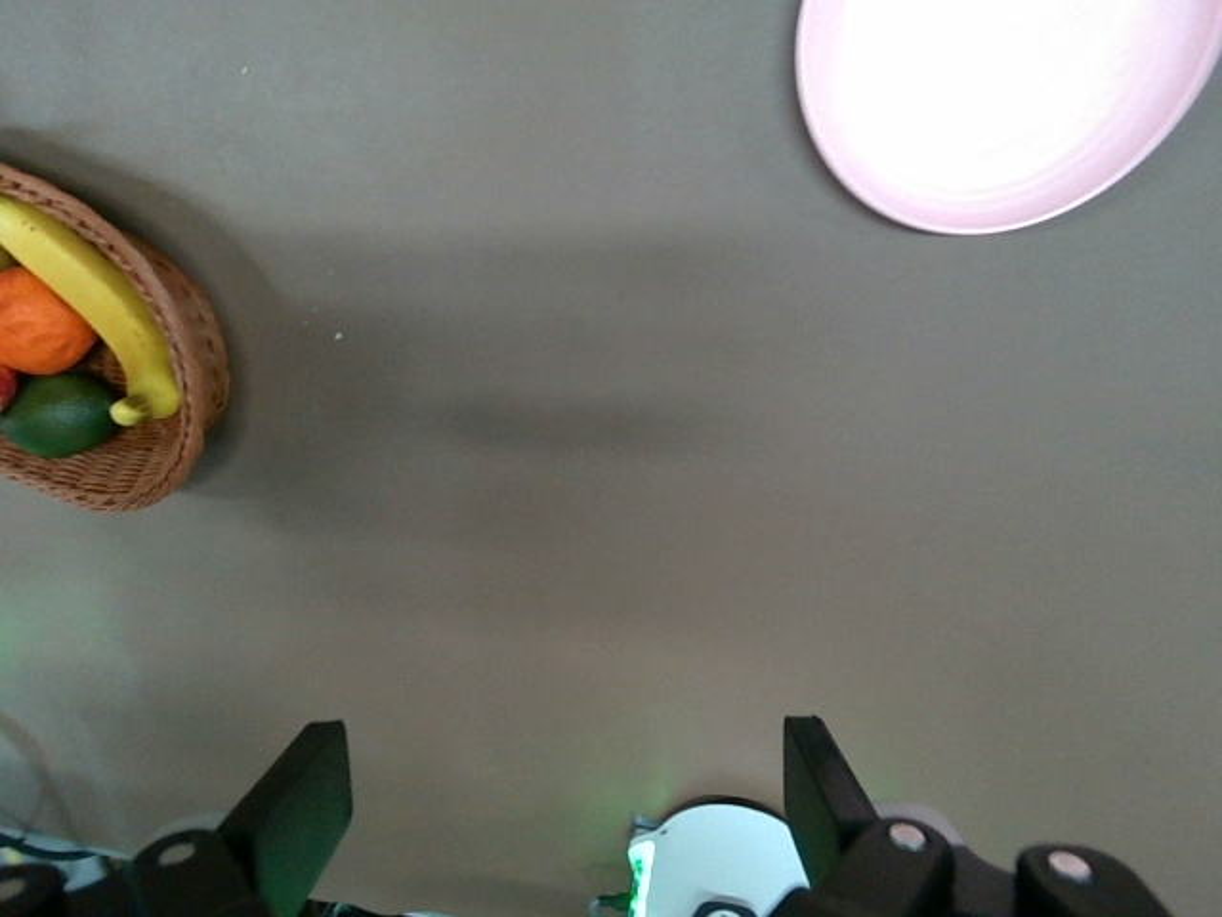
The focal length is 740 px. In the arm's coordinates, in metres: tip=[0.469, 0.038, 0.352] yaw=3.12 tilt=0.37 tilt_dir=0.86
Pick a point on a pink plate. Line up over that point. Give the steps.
Pink plate: at (969, 115)
Where the gripper would land: (724, 344)
Error right in the picture ≈ 0.127 m
Error up in the picture ≈ 0.135 m
Picture right, in the arm's axes = (cos(yaw), sin(yaw)) = (cos(3.12), sin(3.12)) = (-1.000, 0.022)
Picture up, in the arm's axes = (-sin(yaw), cos(yaw)) = (-0.022, -1.000)
Move = error right × picture right + error up × picture up = 0.127 × (-1.000, 0.022) + 0.135 × (-0.022, -1.000) = (-0.130, -0.132) m
Target = tip + move = (0.469, 0.038) + (-0.130, -0.132) = (0.339, -0.094) m
Distance to move = √((-0.130)² + (-0.132)²) = 0.185 m
Lined up before moving (within 0.02 m)? 0.185 ≥ 0.02, so no
